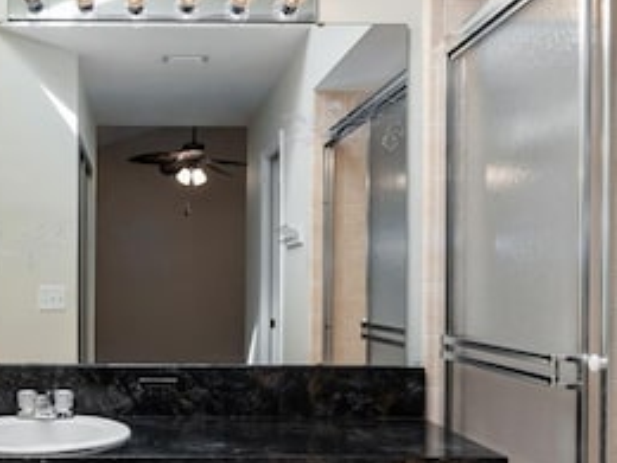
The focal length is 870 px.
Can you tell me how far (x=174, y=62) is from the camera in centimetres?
250

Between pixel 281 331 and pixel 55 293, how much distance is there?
2.15 feet

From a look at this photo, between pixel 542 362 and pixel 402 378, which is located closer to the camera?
pixel 542 362

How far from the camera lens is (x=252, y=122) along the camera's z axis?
2.55 metres

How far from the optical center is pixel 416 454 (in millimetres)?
1965

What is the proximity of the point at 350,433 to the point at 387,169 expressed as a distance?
78 cm

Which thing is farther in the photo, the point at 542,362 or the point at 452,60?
the point at 452,60

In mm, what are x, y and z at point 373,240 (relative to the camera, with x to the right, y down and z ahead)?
(179, 30, 2590)

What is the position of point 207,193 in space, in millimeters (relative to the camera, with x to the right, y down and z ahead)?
(-293, -109, 2508)

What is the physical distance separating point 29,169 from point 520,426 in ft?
4.75

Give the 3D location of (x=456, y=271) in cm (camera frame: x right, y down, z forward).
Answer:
(40, 11, 251)

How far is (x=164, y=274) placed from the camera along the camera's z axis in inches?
98.1

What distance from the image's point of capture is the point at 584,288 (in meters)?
1.79

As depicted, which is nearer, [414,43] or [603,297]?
[603,297]

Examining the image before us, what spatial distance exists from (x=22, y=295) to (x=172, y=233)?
1.53ft

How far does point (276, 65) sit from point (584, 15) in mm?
960

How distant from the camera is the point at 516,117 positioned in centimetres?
215

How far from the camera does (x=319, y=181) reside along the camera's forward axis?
101 inches

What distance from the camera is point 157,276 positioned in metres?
2.48

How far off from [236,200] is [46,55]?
68 centimetres

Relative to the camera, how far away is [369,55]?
262cm
